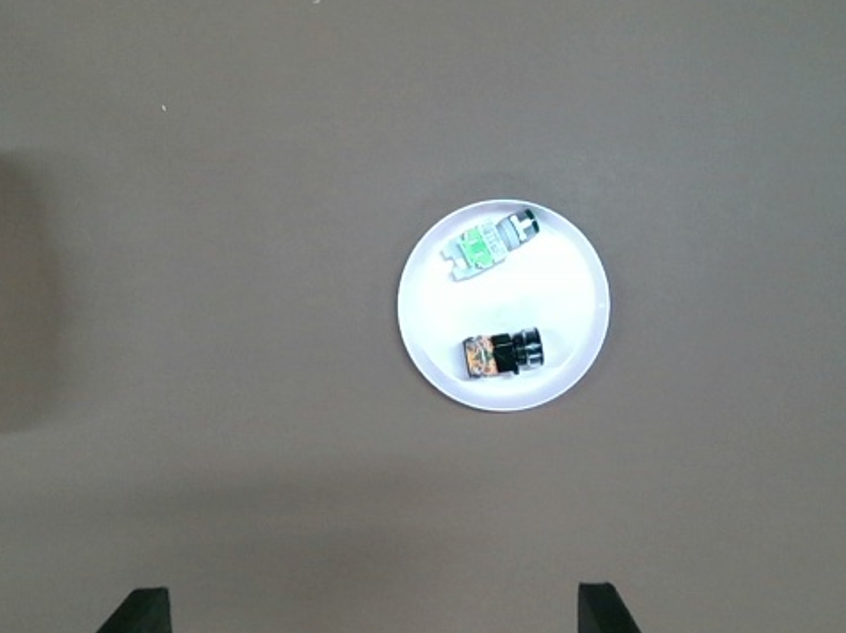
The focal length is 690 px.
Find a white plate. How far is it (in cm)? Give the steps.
Location: (548, 286)
Edge pixels: (398, 305), (609, 305)
Size in the image = 609 - 398 = 211 px
Physical size ~ 18.4 cm
Depth = focal length * physical size / size in the image = 690 * 18.4 / 211 = 60.2 cm
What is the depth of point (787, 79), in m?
0.61
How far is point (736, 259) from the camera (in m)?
0.61
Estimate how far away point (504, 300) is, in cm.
61.7
